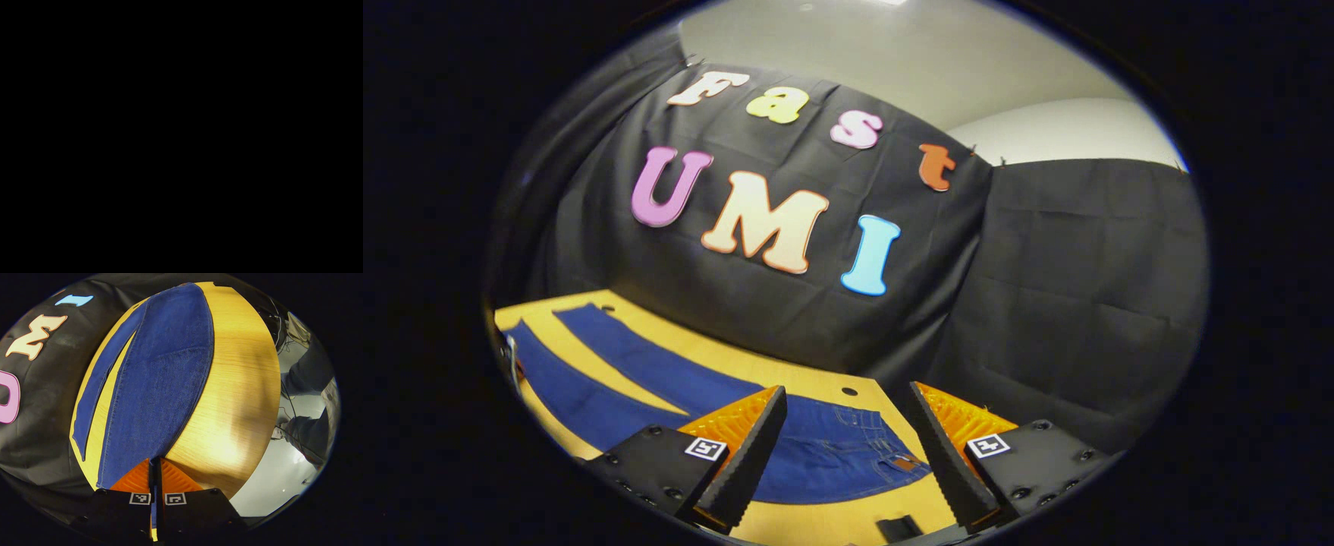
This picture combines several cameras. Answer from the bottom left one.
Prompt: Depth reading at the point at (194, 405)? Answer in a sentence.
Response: That's 12.5 centimeters.

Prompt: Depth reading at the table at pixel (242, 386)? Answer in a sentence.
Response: That's 10.4 centimeters.

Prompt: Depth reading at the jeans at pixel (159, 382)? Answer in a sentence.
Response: That's 15.7 centimeters.

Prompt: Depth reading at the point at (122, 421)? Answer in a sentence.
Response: That's 18.1 centimeters.

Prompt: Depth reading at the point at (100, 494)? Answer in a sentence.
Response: That's 4.7 centimeters.

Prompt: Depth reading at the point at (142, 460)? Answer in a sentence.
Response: That's 14.1 centimeters.

